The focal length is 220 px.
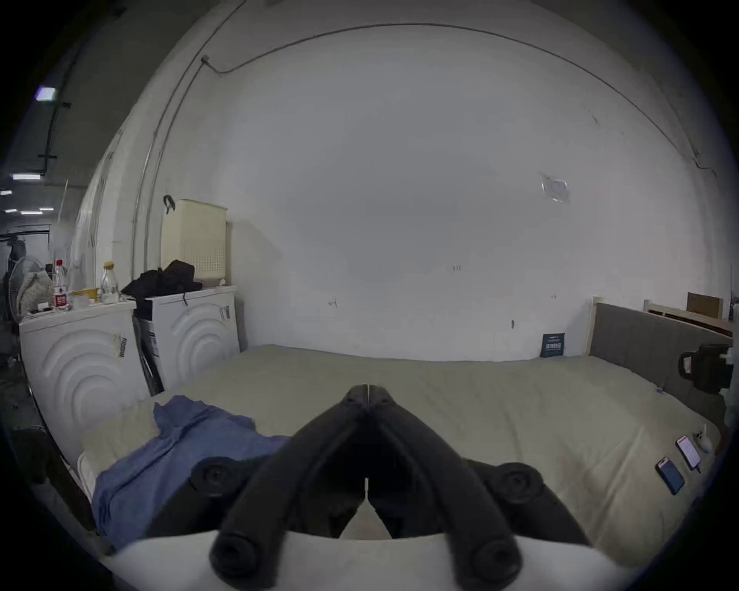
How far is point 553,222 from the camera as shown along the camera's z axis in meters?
0.908

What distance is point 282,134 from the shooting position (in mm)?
1107

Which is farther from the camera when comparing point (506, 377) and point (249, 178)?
point (249, 178)

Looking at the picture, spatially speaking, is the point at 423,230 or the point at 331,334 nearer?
the point at 423,230

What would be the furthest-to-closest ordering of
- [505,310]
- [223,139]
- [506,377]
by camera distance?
[223,139] → [505,310] → [506,377]

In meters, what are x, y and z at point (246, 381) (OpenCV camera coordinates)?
(-0.478, 0.331, 0.716)

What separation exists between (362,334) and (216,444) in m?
0.866

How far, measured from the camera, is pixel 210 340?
3.029 ft

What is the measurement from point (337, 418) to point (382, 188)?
1.157m

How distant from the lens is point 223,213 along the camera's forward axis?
110.2 cm

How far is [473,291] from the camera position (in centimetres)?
103.0

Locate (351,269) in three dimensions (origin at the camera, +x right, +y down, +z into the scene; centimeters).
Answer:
(-9.4, -13.9, 112.2)

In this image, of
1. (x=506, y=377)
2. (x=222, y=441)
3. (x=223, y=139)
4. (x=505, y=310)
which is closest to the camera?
(x=222, y=441)

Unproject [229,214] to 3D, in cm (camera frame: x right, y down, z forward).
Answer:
(-94.6, -55.6, 121.4)

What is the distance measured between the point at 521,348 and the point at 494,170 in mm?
996

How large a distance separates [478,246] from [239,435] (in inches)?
47.94

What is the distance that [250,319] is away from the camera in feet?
4.127

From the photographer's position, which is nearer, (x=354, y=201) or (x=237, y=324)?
(x=354, y=201)

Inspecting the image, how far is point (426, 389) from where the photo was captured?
74.5cm

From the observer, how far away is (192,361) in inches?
30.69

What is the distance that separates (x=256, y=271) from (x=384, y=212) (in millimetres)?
834

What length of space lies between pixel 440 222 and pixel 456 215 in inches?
3.64

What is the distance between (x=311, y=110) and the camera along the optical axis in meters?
1.060
